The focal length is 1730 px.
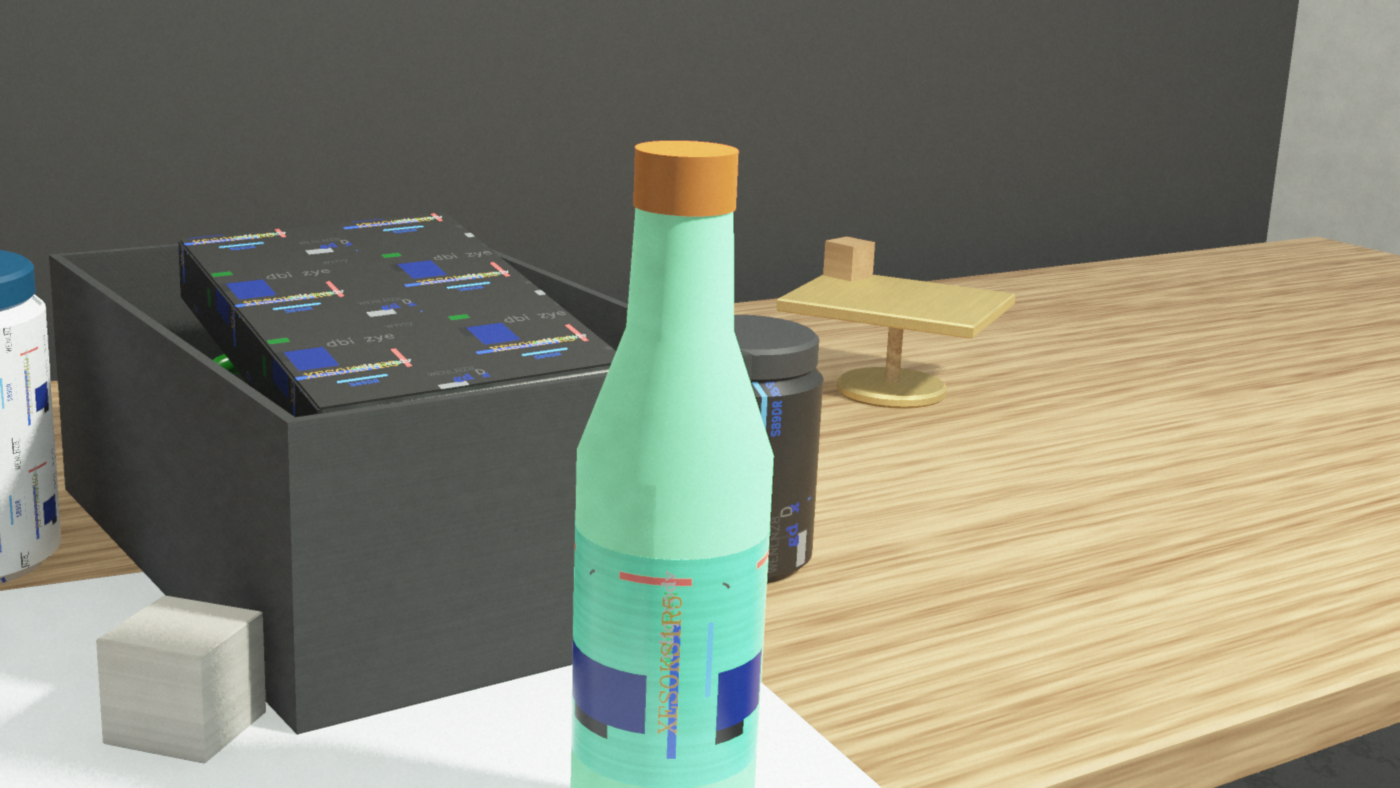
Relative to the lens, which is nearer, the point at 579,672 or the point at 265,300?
the point at 579,672

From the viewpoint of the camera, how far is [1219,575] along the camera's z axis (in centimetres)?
82.1

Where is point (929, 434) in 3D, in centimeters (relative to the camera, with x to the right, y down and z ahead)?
(13.4, 2.4, 101.4)

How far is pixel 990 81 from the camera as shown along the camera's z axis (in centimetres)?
147.7

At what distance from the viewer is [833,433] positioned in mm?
1008

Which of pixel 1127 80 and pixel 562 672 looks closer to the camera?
pixel 562 672

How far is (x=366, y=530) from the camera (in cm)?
62.9

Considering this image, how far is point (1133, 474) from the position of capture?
95.9 centimetres

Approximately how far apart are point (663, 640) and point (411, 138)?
2.485 feet

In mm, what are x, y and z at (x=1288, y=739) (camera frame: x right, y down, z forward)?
(238, 140, 700)

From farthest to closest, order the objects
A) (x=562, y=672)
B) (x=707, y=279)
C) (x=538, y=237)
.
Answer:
(x=538, y=237) → (x=562, y=672) → (x=707, y=279)

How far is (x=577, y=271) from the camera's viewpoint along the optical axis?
1.305 m

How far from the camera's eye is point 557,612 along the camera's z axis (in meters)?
0.688

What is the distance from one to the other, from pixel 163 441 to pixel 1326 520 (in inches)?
22.79

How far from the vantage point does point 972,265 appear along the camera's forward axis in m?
1.522

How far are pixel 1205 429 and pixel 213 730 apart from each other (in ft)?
2.136

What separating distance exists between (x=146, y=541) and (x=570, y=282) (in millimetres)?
225
